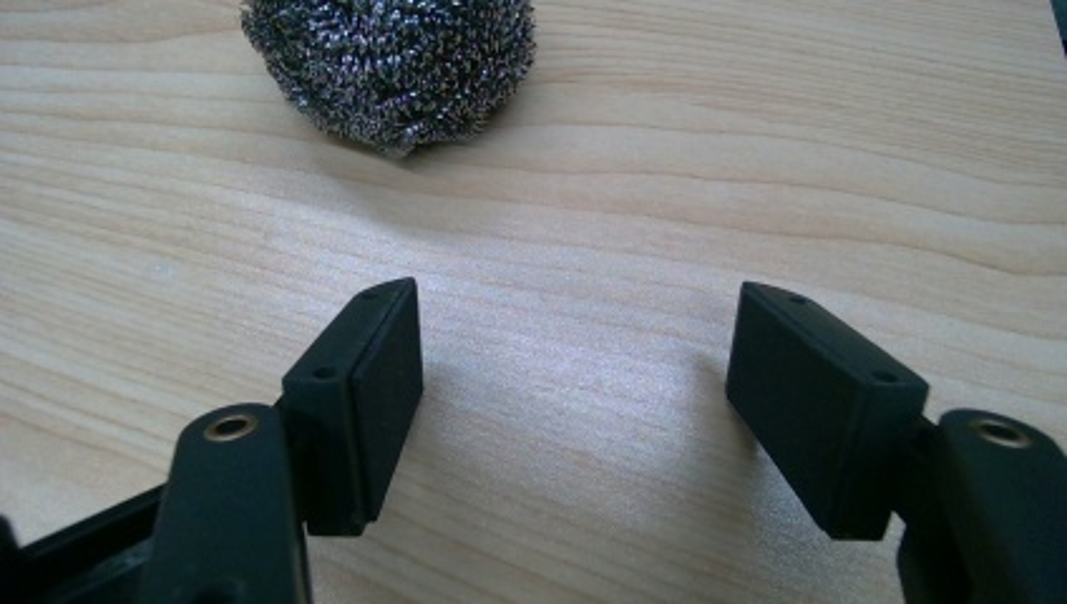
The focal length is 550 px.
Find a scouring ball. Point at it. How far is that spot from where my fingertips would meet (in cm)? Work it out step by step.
Where the fingertips would meet: pixel (575, 333), depth ≈ 11.2 cm
Scouring ball: pixel (398, 69), depth ≈ 11.2 cm
Ahead = object depth − fingertip depth = 11.2 − 11.2 = 0.0 cm
Right of the fingertips ≈ -3.6 cm
Down from the fingertips ≈ -5.4 cm
Distance = √(ahead² + right² + down²) = √(0.0² + (-3.6)² + (-5.4)²) = 6.5 cm
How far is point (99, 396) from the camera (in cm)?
10.7
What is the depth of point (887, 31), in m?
0.165
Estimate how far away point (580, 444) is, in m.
0.104
